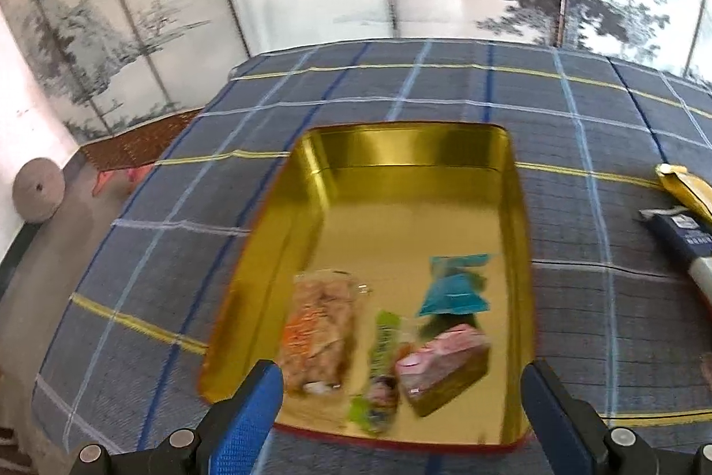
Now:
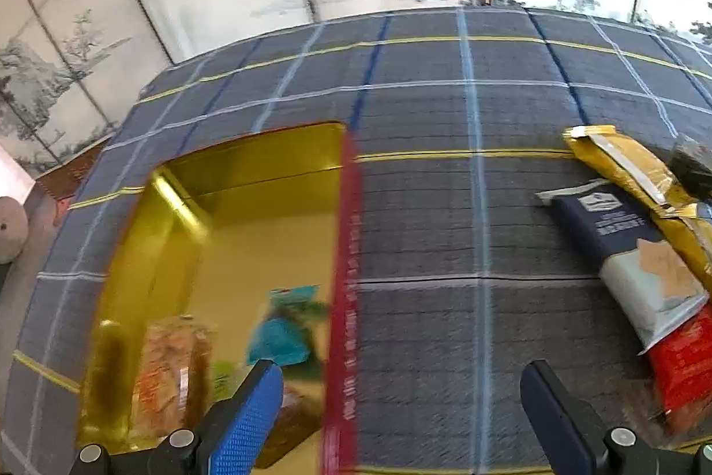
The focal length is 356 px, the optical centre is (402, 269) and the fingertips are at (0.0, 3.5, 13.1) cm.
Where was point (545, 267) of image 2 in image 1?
[647, 265]
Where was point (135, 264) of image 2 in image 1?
[273, 217]
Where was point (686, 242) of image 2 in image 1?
out of view
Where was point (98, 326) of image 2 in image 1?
[228, 270]
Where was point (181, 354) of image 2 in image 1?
[341, 302]
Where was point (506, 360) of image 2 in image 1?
[626, 329]
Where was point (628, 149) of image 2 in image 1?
[701, 186]
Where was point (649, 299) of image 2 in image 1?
out of view
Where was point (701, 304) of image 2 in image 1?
out of view
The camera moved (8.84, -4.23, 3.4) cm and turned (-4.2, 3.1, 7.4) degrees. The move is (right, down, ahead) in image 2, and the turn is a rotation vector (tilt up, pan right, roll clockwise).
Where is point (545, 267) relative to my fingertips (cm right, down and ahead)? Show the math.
In image 1: (647, 265)
Lens distortion: too large to triangulate
Estimated depth ~ 20.4 cm
Right of the camera ~ 8.7 cm
Down from the camera ~ -0.1 cm
From the fingertips = (right, down, depth) - fingertips = (8.7, -0.1, 20.4) - (0.0, 3.5, 13.1) = (8.7, -3.6, 7.3) cm
Between the fingers? no
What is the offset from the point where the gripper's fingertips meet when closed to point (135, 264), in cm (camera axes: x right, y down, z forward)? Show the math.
In image 1: (273, 217)
Lens distortion: too large to triangulate
Estimated depth ~ 21.3 cm
Right of the camera ~ -20.1 cm
Down from the camera ~ -0.4 cm
From the fingertips = (right, down, depth) - fingertips = (-20.1, -0.4, 21.3) - (0.0, 3.5, 13.1) = (-20.1, -3.9, 8.2) cm
Between the fingers? no
